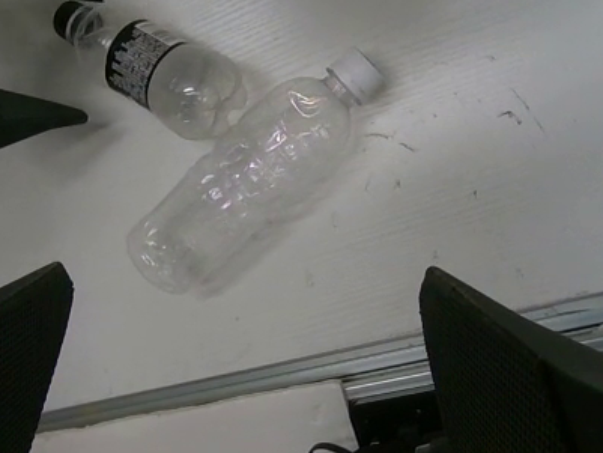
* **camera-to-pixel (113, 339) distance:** 49.4cm.
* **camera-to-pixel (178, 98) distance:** 39.6cm.
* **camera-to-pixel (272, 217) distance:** 44.0cm.
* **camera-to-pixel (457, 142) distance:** 40.0cm.
